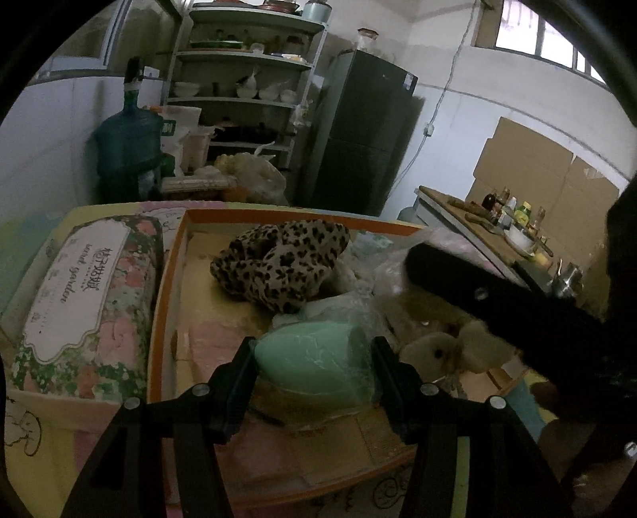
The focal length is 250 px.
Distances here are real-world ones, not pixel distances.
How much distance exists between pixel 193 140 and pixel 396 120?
144.4cm

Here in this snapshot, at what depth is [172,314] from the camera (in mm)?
141

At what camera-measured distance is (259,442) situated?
9.1 cm

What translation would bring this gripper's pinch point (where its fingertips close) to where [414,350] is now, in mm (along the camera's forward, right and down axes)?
(8, 61, 10)

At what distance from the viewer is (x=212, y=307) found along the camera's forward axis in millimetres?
166

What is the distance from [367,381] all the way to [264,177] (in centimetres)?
96.0

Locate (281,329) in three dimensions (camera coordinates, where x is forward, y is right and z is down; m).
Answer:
(0.106, -0.015, 0.023)

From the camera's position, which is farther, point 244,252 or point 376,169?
point 376,169

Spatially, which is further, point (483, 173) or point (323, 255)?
point (483, 173)

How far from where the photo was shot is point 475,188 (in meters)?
1.230

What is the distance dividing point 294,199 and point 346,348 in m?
2.116

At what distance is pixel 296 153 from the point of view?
1821mm

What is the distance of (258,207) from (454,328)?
0.268m

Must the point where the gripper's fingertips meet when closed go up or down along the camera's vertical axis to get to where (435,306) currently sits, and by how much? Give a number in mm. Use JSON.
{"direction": "up", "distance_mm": 21}

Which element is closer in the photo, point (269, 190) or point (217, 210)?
point (217, 210)

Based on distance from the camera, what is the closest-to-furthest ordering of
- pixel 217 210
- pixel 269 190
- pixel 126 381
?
pixel 126 381 → pixel 217 210 → pixel 269 190

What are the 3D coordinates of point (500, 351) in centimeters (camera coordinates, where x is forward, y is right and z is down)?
(12.5, 12.4, 4.9)

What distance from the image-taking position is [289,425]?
10.3 cm

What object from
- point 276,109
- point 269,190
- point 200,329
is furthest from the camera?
point 276,109

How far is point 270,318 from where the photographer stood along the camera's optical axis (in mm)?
171

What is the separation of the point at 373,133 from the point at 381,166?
30.8 centimetres

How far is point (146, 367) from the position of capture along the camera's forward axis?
0.086m

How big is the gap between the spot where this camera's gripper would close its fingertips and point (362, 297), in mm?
50

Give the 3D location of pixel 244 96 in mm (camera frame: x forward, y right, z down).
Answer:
(1293, -500, -1260)

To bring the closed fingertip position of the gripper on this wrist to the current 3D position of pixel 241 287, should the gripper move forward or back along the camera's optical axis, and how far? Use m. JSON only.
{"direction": "forward", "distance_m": 0.041}

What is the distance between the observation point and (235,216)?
0.732 feet

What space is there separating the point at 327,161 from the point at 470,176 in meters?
1.022
